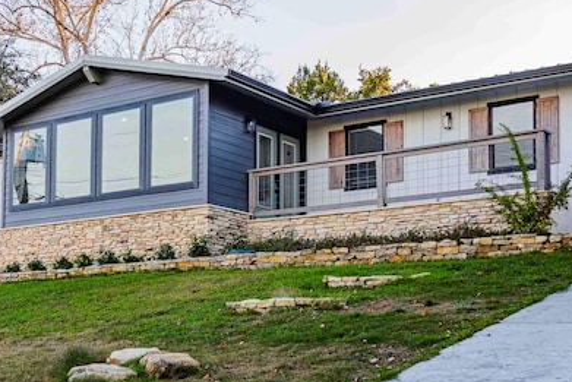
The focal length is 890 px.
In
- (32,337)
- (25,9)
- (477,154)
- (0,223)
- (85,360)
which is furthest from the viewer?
(25,9)

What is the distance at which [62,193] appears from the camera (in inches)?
669

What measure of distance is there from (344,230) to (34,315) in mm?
5296

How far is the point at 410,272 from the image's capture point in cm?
1107

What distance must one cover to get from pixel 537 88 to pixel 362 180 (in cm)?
337

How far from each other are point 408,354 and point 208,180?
865cm

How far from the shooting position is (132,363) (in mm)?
7387

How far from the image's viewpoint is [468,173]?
587 inches

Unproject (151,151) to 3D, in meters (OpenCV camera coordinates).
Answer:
(-2.41, -0.71, 15.90)

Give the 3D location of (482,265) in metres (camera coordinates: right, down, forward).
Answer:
(2.40, 0.92, 11.04)

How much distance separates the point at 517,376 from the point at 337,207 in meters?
9.47

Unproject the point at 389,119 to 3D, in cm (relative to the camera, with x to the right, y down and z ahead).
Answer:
(190, -131, 1643)

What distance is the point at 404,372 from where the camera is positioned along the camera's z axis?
20.3ft

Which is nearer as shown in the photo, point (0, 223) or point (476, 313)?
point (476, 313)

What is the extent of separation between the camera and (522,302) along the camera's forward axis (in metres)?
8.47

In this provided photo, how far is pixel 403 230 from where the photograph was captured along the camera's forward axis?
14.0 metres

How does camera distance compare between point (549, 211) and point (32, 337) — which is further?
point (549, 211)

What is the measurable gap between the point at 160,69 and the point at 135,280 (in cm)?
412

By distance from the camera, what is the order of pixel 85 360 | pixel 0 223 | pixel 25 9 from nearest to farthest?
pixel 85 360, pixel 0 223, pixel 25 9

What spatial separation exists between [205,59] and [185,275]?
15.3 m

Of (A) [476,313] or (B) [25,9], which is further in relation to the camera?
(B) [25,9]

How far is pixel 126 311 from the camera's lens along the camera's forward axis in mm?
10732

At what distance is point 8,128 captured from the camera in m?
18.0
